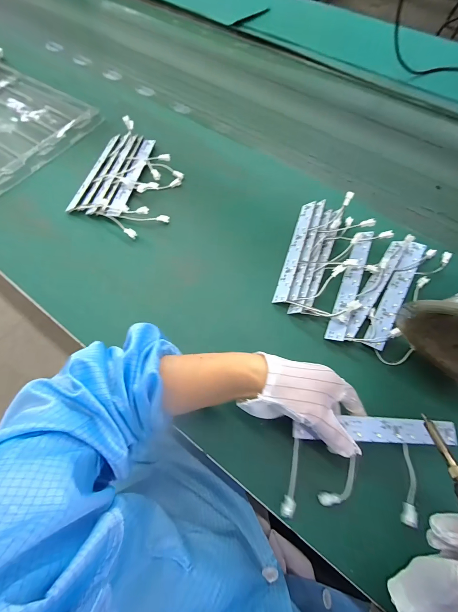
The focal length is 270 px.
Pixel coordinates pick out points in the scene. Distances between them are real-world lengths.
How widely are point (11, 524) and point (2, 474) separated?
0.03 m

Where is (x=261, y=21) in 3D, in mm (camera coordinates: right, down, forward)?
(92, -814, 787)

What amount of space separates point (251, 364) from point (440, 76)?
85.8 centimetres

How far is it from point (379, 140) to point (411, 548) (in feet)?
2.41

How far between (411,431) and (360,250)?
253mm

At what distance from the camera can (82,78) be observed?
63.3 centimetres

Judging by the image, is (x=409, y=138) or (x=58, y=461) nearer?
(x=58, y=461)

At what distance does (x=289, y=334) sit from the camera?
15.33 inches

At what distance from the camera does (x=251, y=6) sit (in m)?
0.88

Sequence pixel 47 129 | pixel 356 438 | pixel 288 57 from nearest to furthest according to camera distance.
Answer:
pixel 356 438, pixel 47 129, pixel 288 57

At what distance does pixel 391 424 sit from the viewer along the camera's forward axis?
30.7cm

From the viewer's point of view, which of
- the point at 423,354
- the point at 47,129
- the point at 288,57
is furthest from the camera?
the point at 288,57

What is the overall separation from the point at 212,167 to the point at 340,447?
49.3 centimetres

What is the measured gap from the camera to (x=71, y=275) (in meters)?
0.43

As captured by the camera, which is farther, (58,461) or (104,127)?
(104,127)

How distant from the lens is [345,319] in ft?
1.20

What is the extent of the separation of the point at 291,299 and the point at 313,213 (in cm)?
16.2

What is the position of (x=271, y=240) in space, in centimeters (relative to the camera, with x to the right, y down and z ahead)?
(7.1, -10.9, 45.6)

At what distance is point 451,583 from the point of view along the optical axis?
0.20 m

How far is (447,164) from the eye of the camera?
525 mm

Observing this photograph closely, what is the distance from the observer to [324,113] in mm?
685

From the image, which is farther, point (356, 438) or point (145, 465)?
point (145, 465)

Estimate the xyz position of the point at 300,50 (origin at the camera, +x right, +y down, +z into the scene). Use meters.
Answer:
(0.188, -0.672, 0.723)
